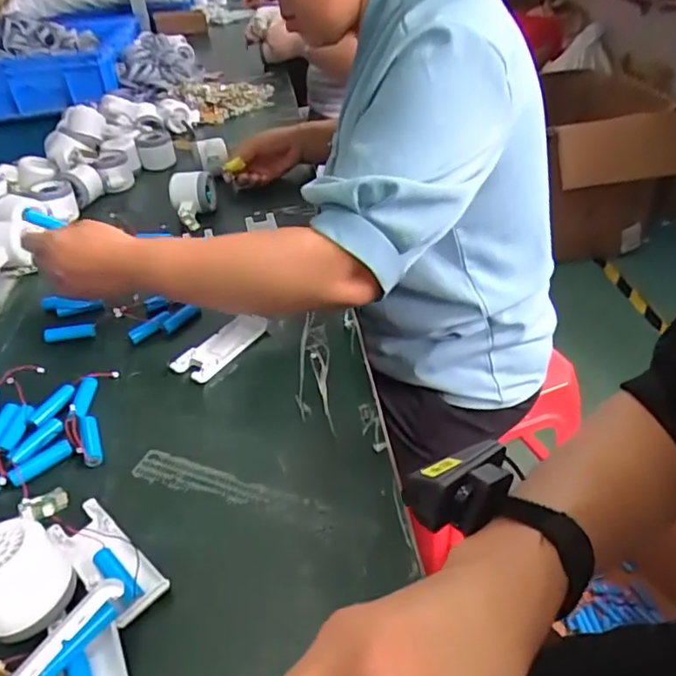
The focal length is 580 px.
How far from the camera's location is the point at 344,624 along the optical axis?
0.239 meters

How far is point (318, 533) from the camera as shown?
417mm

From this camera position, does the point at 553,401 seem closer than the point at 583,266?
Yes

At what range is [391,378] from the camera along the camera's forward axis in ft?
2.550

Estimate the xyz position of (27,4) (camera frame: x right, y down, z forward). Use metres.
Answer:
(-1.189, -1.277, 2.196)

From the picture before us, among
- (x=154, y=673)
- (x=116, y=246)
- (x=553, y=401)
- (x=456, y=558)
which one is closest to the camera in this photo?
(x=456, y=558)

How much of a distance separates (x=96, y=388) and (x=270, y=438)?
0.189 meters

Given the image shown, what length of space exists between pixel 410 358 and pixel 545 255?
0.681 ft

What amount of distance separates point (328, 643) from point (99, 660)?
194 mm

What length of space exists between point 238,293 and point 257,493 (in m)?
0.188

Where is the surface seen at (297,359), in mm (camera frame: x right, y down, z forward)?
(-41, 22, 580)

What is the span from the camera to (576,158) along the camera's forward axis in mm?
1717

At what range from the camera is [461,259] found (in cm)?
66.2

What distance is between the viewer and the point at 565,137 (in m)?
1.680

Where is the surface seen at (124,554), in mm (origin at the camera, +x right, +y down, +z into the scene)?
(-149, 152, 406)

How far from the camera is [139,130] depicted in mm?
1018

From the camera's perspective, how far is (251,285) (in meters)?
0.533

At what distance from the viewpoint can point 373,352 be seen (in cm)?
78.7

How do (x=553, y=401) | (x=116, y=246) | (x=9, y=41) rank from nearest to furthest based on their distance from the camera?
(x=116, y=246) < (x=553, y=401) < (x=9, y=41)

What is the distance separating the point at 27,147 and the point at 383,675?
1.542m

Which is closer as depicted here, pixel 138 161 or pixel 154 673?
pixel 154 673

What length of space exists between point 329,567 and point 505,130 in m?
0.436

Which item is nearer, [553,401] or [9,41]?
[553,401]
